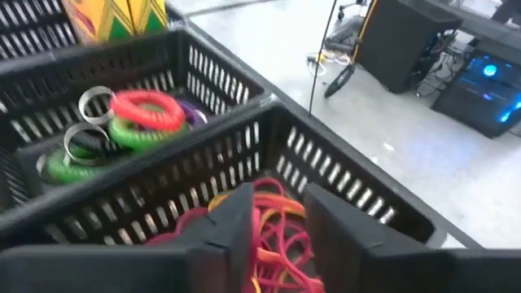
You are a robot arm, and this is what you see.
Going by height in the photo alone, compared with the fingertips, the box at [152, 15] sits higher.
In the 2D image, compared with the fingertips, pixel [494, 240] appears lower.
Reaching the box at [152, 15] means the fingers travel 0.095 meters to the left, 0.082 meters up and 0.137 meters forward.
